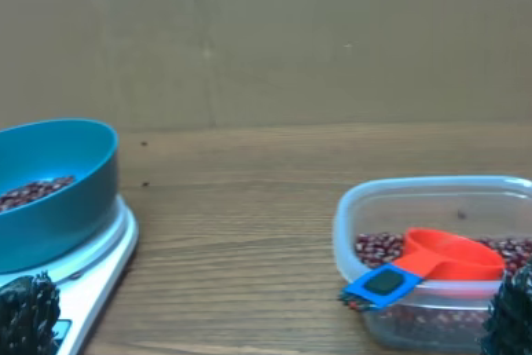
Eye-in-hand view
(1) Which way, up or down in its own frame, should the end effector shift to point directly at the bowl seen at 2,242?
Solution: down
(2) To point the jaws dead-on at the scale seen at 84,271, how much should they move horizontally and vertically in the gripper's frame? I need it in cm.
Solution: left by 15.4; down by 17.2
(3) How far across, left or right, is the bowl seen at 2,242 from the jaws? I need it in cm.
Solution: left by 19.1
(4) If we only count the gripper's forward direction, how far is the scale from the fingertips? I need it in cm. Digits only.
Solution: 20.2
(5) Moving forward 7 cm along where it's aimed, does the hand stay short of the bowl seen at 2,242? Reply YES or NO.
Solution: YES
